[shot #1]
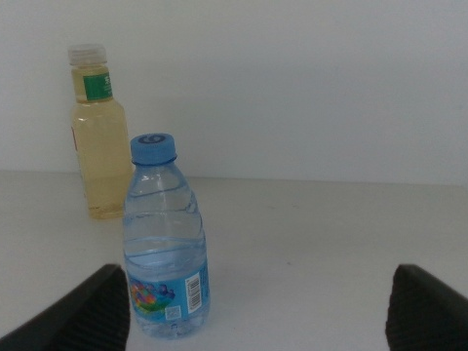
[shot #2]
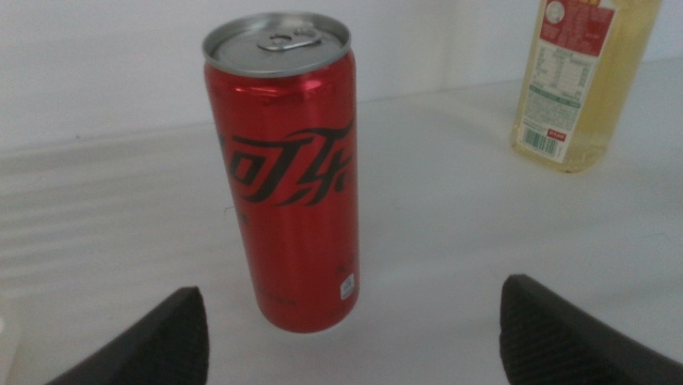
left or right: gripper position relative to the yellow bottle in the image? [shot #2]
Left.
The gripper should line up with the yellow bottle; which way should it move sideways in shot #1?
Left.
